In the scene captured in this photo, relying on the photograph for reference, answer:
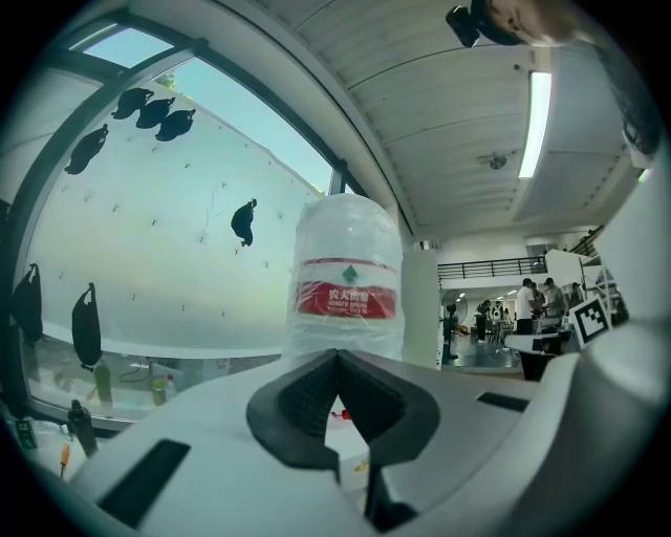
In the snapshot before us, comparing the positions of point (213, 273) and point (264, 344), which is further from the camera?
point (264, 344)

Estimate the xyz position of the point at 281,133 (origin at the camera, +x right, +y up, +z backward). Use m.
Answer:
(-0.417, 1.095, -0.994)

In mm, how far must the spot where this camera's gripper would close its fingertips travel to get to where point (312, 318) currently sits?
152

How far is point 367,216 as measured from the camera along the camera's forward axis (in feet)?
0.991

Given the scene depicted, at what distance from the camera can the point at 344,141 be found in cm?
128.1

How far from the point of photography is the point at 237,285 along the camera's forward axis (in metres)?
0.715

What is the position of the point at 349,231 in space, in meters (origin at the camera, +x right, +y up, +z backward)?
(0.029, 0.074, -0.286)

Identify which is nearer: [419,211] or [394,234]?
[394,234]

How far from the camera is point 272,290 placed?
2.851ft

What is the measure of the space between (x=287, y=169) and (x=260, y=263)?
2.402 ft

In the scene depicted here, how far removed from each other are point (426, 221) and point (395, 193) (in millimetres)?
1144

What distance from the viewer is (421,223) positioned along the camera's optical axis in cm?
283.6

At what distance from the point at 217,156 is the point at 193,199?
29.4 cm

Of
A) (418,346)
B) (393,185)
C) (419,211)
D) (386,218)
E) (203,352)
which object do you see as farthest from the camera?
(419,211)

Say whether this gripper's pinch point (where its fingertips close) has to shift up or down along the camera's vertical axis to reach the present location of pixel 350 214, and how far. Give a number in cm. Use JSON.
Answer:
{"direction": "up", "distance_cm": 16.4}

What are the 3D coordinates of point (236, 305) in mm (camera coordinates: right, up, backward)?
(-480, -170, -701)

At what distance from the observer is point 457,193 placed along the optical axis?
1.873 metres

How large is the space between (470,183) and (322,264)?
8.600ft

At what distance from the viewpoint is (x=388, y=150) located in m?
1.551

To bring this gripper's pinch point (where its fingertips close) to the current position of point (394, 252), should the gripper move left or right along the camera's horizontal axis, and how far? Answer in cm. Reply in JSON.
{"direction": "right", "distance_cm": 11.7}

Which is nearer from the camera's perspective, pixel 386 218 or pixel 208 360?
pixel 386 218

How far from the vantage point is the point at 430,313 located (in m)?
1.458

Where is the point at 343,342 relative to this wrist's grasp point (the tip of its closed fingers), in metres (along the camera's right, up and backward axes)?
(0.006, -0.057, -0.122)

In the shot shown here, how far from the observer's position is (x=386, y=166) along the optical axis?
1.604 meters

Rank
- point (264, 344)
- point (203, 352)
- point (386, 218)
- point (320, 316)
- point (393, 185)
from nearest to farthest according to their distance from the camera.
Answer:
point (320, 316), point (386, 218), point (203, 352), point (264, 344), point (393, 185)

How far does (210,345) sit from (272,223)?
0.729m

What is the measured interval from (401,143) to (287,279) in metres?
1.874
